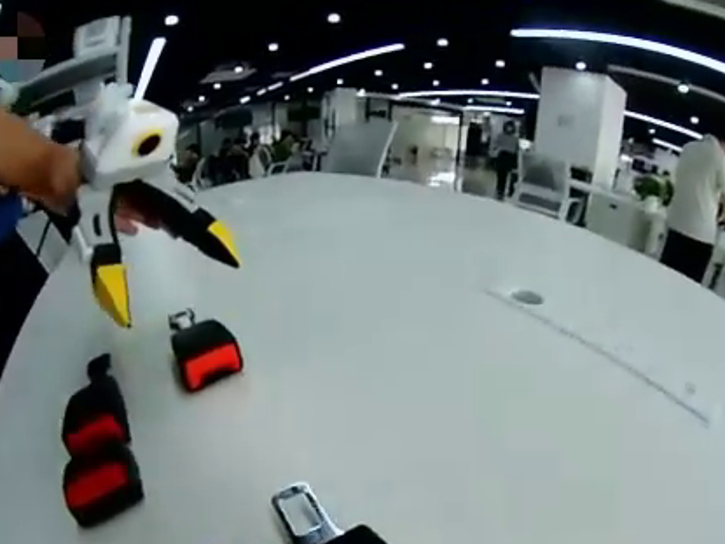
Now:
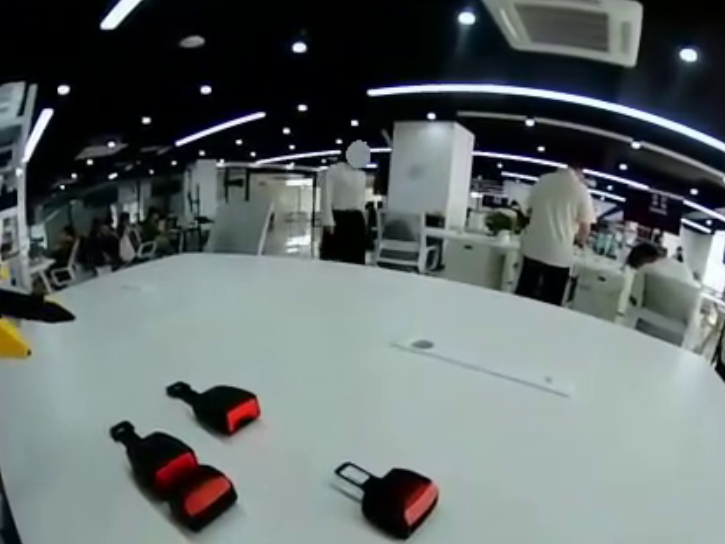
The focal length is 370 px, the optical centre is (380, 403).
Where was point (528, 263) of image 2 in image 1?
[673, 235]
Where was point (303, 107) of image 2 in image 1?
[443, 42]
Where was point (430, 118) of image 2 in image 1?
[580, 67]
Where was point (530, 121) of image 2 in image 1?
[683, 87]
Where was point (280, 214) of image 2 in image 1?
[424, 148]
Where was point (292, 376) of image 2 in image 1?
[325, 317]
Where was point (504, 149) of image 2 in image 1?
[656, 114]
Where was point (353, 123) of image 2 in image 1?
[499, 63]
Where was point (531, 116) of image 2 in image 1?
[685, 81]
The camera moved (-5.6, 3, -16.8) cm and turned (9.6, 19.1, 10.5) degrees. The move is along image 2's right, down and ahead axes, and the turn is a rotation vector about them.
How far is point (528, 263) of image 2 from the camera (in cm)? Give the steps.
Match in image 1: (673, 235)
Lens distortion: too large to triangulate
Depth by eye ≈ 234.7 cm
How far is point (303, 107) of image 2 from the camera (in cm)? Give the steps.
Match in image 1: (443, 42)
Lens distortion: too large to triangulate
Depth by eye ≈ 425.4 cm
